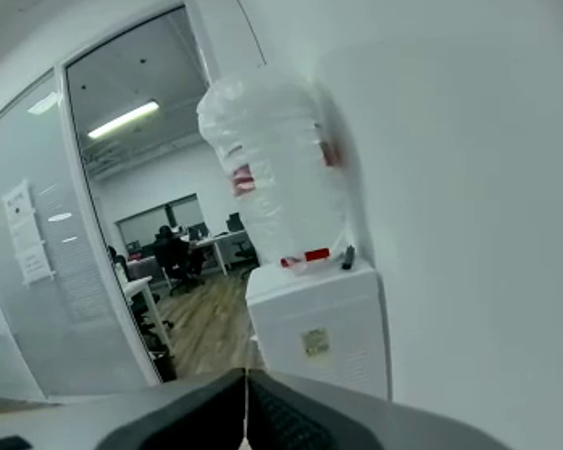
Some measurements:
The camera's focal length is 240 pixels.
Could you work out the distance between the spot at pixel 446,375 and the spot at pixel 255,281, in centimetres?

43.7cm

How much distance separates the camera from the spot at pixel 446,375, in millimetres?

285mm

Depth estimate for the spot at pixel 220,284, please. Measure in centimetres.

381.4cm

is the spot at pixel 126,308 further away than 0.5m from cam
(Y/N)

Y

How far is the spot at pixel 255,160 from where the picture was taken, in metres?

0.489m

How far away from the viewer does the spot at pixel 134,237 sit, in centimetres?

367.6cm

